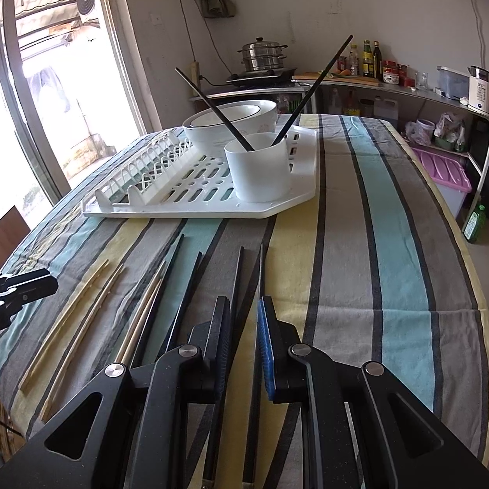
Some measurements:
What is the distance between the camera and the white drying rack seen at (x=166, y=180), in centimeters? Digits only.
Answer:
35.4
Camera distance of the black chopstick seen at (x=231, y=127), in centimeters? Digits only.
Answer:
26.0
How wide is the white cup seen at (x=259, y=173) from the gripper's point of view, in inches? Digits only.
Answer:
2.5
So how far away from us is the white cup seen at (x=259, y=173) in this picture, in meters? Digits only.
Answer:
0.236
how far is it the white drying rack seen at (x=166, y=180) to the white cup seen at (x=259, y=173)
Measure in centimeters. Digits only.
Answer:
18.2
